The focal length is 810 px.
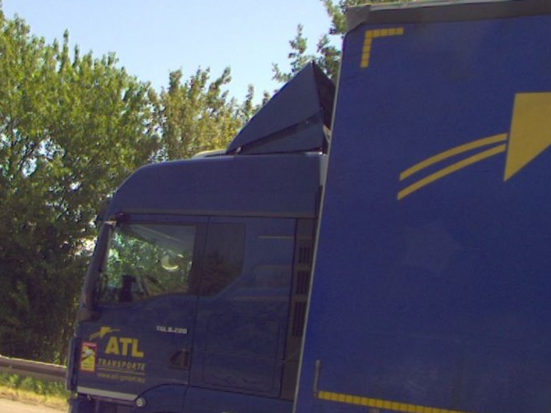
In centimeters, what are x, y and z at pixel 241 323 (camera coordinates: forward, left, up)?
(645, 26, -88)

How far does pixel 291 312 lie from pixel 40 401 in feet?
33.8

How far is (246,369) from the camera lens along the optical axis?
636 centimetres

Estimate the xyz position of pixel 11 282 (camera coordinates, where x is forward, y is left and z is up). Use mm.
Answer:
(21431, 7205, -1936)

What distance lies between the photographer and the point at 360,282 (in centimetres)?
622

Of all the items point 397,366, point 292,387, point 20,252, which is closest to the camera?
point 397,366

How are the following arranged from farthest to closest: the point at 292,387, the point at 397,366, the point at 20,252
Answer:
the point at 20,252 → the point at 292,387 → the point at 397,366

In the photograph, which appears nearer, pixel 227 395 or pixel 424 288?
pixel 424 288

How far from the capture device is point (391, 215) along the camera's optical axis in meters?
6.27

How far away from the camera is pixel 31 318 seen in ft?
70.1

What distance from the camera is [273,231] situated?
6518 mm

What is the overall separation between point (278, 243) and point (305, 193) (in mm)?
431

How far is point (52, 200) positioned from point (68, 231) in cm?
100

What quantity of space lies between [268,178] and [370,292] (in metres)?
1.24

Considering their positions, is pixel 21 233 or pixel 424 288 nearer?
pixel 424 288

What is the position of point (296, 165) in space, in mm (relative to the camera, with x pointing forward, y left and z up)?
(6702, -146, 306)

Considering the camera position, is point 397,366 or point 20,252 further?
point 20,252

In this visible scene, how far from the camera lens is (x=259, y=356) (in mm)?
6344

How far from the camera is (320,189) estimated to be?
657cm

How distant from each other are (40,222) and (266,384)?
51.1 ft

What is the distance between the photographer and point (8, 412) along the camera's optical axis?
486 inches

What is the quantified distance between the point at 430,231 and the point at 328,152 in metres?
1.28

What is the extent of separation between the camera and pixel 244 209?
6684mm
